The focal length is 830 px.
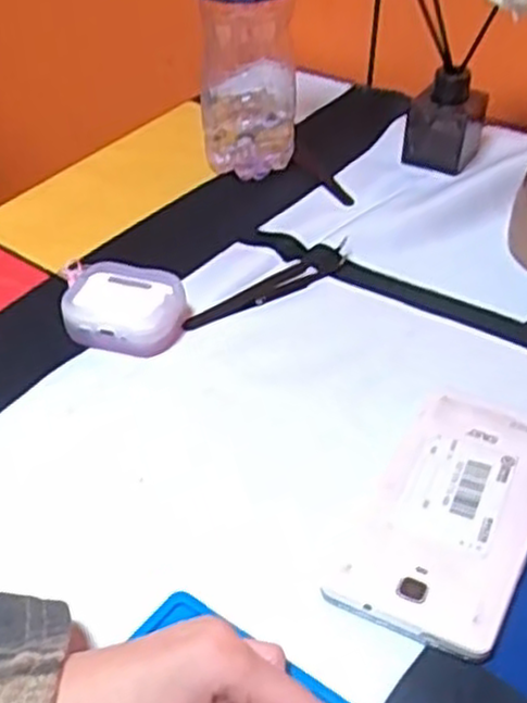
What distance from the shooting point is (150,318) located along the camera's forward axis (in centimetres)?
45.4

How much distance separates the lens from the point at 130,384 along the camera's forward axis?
0.447m

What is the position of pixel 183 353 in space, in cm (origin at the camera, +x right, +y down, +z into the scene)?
(-4.6, 0.2, 46.7)

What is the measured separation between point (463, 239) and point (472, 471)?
0.678ft

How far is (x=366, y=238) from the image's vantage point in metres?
0.541

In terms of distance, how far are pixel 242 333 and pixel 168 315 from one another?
0.047m

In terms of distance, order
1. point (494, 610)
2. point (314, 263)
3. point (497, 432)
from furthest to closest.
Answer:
point (314, 263)
point (497, 432)
point (494, 610)

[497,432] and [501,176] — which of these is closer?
[497,432]

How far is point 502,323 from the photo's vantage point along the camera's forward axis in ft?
1.610

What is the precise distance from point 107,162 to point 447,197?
256 millimetres

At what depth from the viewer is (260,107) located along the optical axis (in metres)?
0.614

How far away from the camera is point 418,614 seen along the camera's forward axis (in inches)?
12.81

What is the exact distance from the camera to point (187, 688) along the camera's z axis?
0.247 m

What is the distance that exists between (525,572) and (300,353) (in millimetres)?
171

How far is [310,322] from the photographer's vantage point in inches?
19.05

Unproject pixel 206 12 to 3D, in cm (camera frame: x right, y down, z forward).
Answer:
(-3.8, -21.6, 56.1)

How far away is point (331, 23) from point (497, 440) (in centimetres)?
48.9

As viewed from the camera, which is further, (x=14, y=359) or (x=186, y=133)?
(x=186, y=133)

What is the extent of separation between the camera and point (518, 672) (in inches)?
12.46

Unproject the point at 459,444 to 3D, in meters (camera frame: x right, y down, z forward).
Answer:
(0.092, 0.045, 0.397)

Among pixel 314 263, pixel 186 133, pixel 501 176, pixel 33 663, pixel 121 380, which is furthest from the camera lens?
pixel 186 133

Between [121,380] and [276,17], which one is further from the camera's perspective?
[276,17]

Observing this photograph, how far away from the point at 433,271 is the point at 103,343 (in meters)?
0.207
